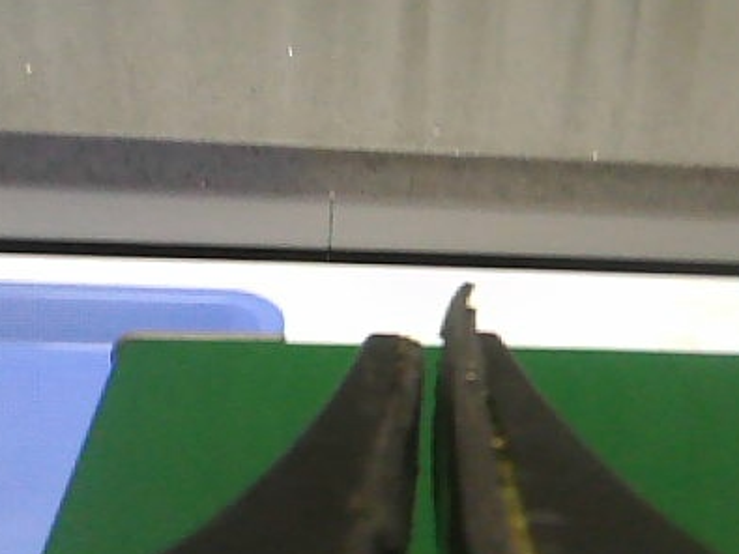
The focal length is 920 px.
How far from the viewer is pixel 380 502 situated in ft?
0.261

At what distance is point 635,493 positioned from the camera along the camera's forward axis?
8.0cm

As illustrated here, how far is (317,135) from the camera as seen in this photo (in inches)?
24.03

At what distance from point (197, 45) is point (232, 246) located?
0.679 feet

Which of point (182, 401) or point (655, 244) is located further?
point (655, 244)

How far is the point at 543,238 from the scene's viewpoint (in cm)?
64.2

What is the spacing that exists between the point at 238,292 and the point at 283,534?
48.7cm

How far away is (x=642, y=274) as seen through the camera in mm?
658

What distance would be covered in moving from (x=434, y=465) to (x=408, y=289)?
49.7 centimetres

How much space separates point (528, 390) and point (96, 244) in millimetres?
579

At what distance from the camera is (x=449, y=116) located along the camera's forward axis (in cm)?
66.0

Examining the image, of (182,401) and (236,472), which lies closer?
(236,472)

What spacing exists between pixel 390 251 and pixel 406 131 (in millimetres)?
85

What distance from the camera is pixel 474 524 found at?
0.081 metres

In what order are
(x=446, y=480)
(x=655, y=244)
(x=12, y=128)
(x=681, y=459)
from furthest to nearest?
1. (x=655, y=244)
2. (x=12, y=128)
3. (x=681, y=459)
4. (x=446, y=480)

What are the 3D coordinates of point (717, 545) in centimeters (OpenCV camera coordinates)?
(13.5, 10.4, 36.3)

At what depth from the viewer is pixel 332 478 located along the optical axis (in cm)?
8.3

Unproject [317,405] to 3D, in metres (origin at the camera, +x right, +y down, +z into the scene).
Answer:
(-0.023, 0.057, 0.424)

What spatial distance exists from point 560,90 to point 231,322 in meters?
0.343

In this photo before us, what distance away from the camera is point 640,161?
610 millimetres

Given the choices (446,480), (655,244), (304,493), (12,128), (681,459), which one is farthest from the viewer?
(655,244)

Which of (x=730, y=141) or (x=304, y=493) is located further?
(x=730, y=141)

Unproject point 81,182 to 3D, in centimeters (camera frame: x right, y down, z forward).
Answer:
(-18.6, -6.2, 60.8)
